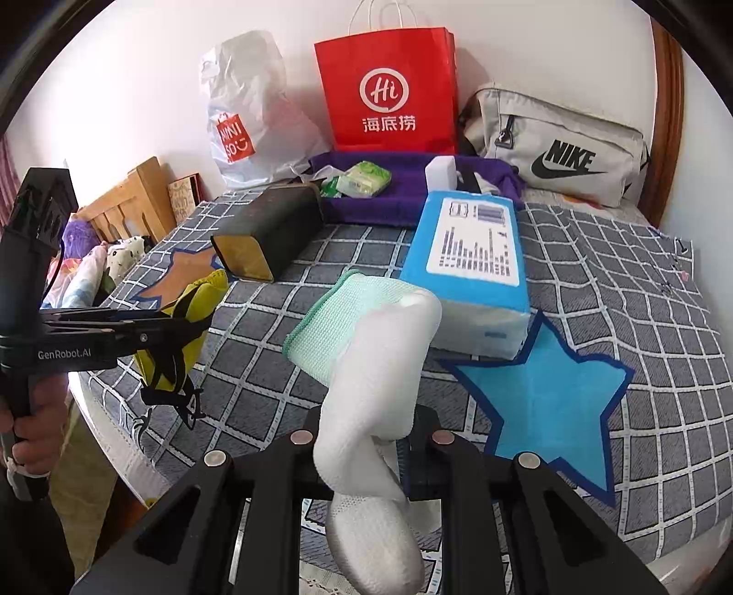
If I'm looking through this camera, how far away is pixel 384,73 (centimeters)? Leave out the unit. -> 34.3
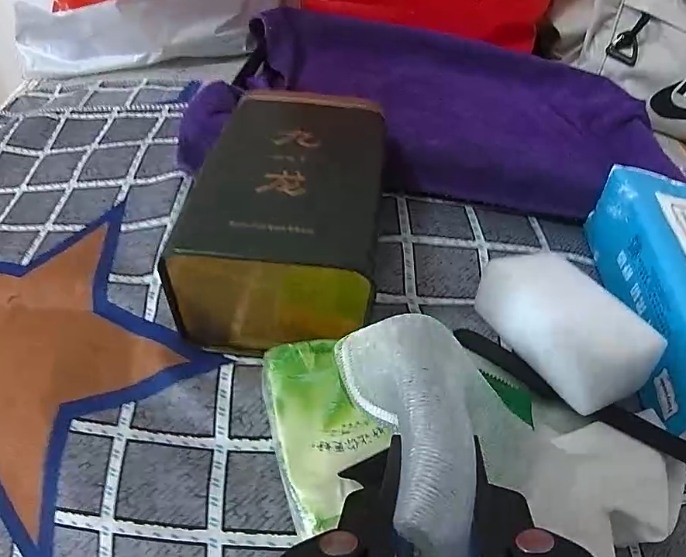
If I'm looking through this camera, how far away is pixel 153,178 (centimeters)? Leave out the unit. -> 27.4
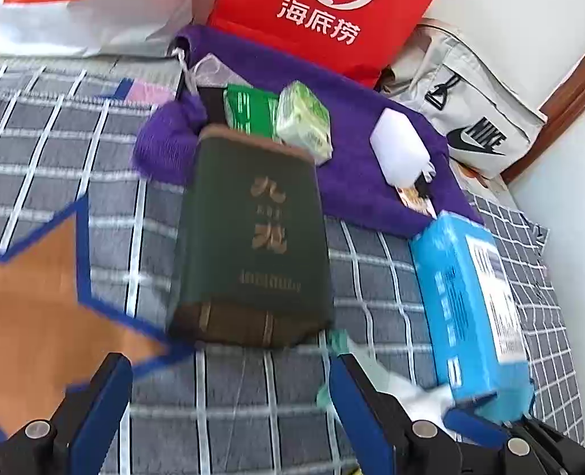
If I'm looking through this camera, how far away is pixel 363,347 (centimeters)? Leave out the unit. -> 24.7
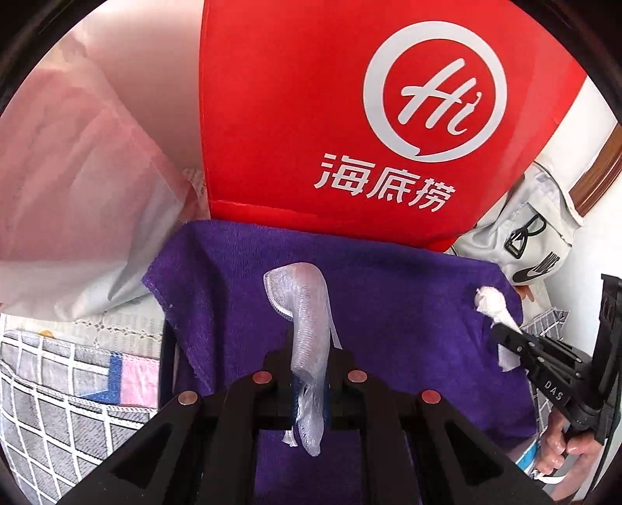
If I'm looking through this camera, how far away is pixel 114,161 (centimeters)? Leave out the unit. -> 8.1
